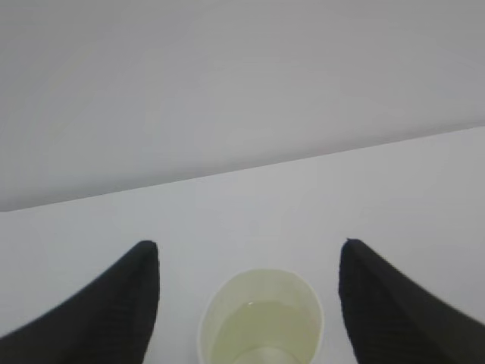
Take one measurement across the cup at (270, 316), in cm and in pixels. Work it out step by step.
True size ≈ 6.6 cm
Opposite edges: (202, 316), (322, 316)
Size in pixels = 322 - 202 = 120 px
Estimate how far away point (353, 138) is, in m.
0.534
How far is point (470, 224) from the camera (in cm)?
37.3
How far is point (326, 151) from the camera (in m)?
0.537
